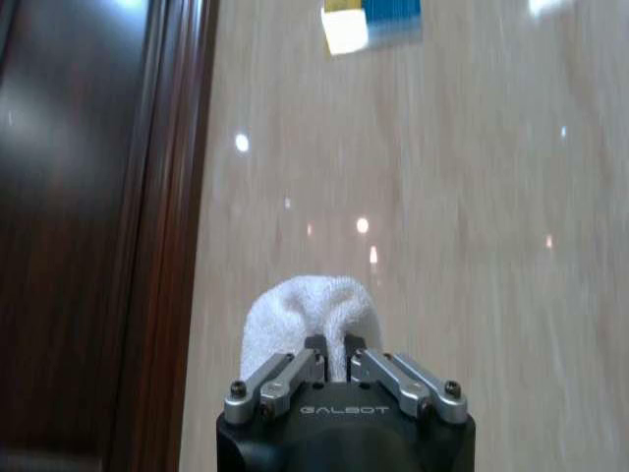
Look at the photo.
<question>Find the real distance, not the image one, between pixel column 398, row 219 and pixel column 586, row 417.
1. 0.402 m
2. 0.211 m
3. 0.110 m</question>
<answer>2</answer>
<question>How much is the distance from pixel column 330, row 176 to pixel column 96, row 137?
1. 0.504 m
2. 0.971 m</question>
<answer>1</answer>
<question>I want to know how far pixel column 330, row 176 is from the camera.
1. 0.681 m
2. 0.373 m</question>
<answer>2</answer>
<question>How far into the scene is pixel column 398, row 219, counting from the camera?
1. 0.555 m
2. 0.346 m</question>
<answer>2</answer>
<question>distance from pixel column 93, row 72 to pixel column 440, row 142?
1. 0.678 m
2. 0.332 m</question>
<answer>1</answer>
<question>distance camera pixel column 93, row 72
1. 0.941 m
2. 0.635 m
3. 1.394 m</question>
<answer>2</answer>
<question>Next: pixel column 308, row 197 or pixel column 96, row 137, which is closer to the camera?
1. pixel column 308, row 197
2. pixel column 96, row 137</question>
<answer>1</answer>
